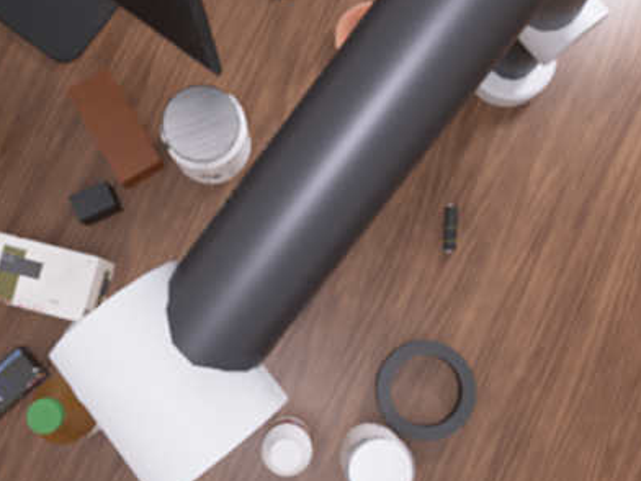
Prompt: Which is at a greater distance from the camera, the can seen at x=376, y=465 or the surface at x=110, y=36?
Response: surface at x=110, y=36

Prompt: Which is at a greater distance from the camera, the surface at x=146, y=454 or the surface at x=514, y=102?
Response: surface at x=514, y=102

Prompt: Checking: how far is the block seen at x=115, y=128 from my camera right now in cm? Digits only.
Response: 92.2

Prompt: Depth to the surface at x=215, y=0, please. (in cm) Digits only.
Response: 98.2

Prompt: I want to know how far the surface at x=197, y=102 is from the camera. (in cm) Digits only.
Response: 85.4

